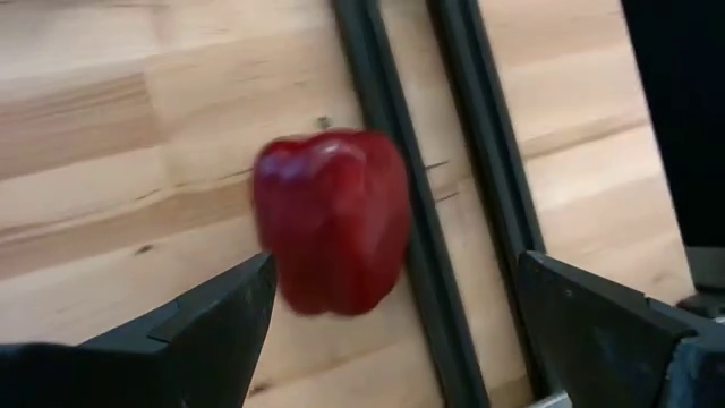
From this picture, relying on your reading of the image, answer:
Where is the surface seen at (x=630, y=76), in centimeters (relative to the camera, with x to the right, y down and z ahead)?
(17.0, -8.4, 23.8)

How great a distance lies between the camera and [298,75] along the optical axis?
19.9cm

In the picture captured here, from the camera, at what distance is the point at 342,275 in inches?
5.87

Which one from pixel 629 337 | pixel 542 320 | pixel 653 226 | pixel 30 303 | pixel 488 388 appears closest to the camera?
pixel 629 337

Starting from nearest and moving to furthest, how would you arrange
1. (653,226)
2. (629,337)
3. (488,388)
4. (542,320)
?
(629,337)
(542,320)
(488,388)
(653,226)

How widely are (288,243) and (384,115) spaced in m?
0.085

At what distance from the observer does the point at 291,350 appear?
0.193 m

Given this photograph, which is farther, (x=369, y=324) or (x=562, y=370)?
(x=369, y=324)

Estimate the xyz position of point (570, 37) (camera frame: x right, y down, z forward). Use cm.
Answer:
(12.4, -10.3, 22.6)

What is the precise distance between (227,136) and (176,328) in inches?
5.72

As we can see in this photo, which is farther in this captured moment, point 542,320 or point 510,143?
point 510,143

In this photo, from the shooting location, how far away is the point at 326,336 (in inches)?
7.76

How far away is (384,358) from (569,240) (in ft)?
0.419

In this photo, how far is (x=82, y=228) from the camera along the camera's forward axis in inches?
6.93

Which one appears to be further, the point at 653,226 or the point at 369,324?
the point at 653,226

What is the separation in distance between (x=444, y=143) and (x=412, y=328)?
0.104m

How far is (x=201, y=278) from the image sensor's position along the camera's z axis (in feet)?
0.611

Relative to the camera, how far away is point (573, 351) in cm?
8.3

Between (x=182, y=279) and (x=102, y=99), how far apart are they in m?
0.097

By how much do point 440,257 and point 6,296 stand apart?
0.680 feet

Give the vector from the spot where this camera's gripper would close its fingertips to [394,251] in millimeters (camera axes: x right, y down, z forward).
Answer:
(1, 1, 51)

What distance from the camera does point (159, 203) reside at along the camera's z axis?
183 millimetres

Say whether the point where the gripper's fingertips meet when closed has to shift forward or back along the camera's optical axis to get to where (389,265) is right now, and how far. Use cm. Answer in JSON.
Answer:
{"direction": "forward", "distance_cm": 5.0}

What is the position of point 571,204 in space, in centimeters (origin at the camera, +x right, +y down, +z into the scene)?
(12.1, -0.1, 22.0)

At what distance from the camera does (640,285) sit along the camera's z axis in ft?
0.752

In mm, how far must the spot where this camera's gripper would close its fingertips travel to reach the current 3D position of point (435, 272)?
92

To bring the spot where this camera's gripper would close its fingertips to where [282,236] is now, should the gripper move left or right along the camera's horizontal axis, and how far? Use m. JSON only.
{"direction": "left", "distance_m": 0.045}
